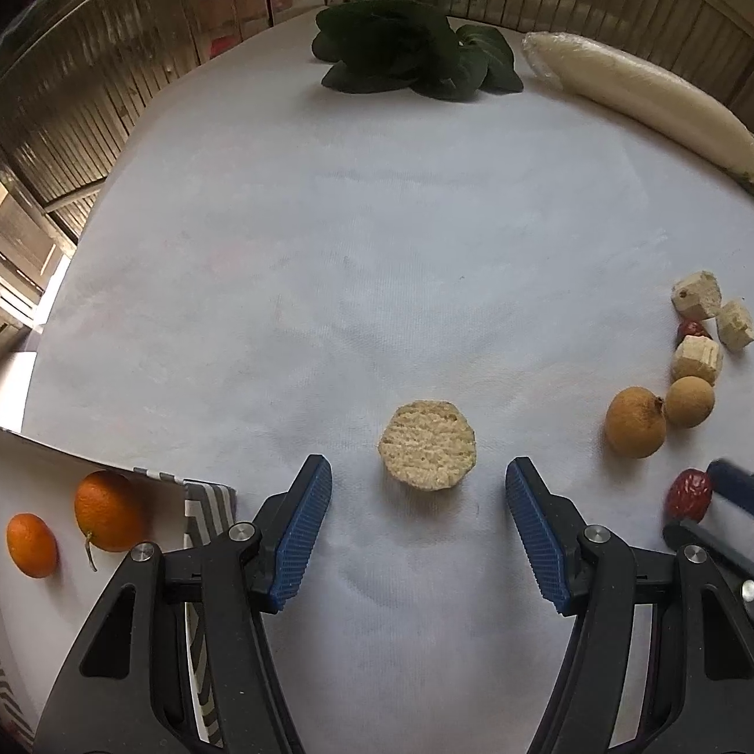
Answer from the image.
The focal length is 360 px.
gripper opening for the round beige cut chunk @ (427, 445): 3 cm
viewer distance to the round table @ (363, 261): 15 cm
distance from camera to the striped-rim tray @ (201, 511): 9 cm
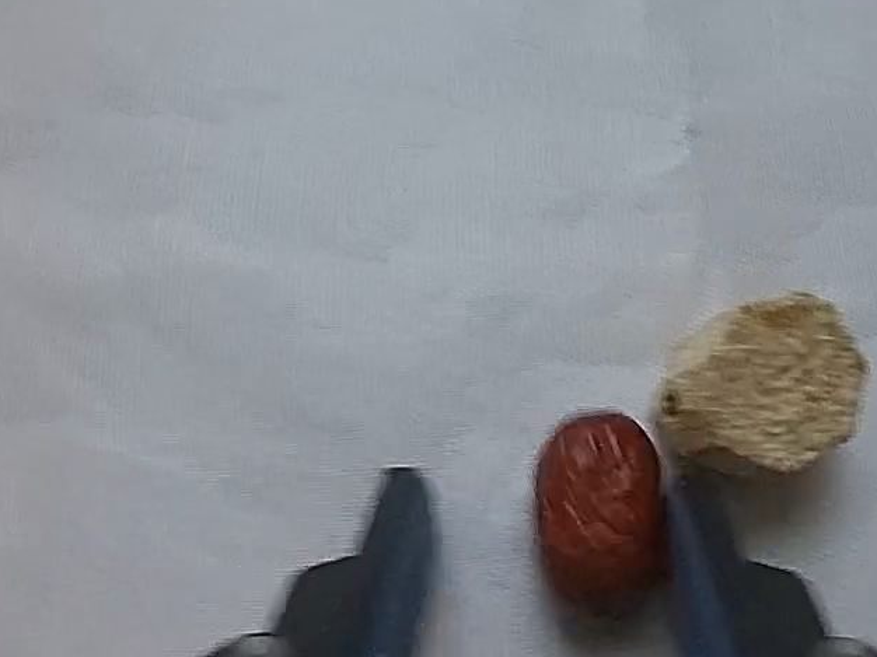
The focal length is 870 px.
gripper opening for the dark red date @ (601, 533): 2 cm
viewer distance to the white table cloth @ (276, 166): 15 cm
distance from camera to the dark red date @ (601, 533): 12 cm
